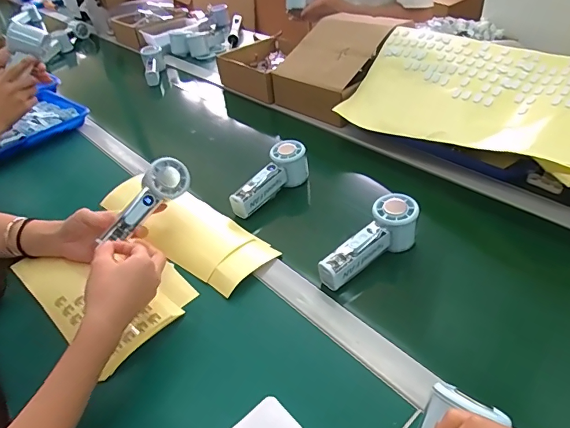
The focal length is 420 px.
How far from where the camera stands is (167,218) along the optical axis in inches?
24.54

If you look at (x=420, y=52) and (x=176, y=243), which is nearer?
(x=176, y=243)

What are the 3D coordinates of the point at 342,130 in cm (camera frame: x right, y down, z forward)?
(11.2, -16.2, 81.9)

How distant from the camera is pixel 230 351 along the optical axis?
0.503 metres

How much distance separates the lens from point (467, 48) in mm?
716

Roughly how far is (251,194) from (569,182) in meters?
0.421

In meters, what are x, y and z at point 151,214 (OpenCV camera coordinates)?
(-0.189, 0.001, 0.596)

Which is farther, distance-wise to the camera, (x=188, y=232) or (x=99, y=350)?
(x=188, y=232)

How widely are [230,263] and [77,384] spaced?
0.221 m

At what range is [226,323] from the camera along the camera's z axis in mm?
516

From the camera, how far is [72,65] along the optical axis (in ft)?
4.729

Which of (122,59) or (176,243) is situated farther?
(122,59)

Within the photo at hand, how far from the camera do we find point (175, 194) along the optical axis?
599 millimetres

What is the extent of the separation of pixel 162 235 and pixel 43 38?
0.486 meters

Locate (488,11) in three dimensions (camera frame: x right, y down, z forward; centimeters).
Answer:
(39.6, -39.4, 82.2)

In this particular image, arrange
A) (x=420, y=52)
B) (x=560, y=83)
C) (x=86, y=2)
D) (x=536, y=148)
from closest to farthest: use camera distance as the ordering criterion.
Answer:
(x=536, y=148), (x=560, y=83), (x=420, y=52), (x=86, y=2)

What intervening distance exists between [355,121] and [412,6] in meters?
0.652

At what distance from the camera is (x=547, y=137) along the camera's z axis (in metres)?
0.553

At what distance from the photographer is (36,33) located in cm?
78.7

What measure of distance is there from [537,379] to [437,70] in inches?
34.94

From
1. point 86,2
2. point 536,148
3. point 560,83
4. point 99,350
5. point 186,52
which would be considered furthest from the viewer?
point 86,2

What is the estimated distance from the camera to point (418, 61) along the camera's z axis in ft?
2.433

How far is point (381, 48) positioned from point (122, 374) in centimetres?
69.6
